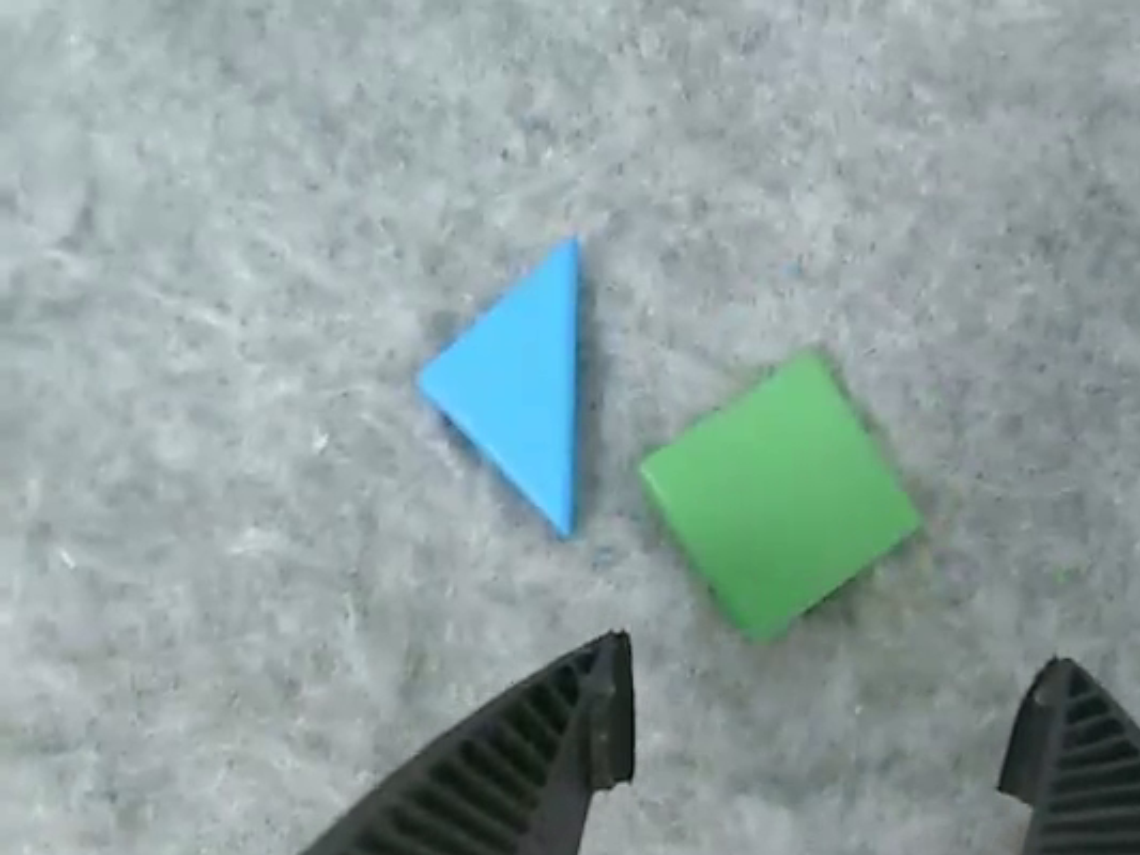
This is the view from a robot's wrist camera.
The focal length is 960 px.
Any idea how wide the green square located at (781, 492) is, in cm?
3.6 centimetres

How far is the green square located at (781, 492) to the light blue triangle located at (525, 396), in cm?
4.4 centimetres

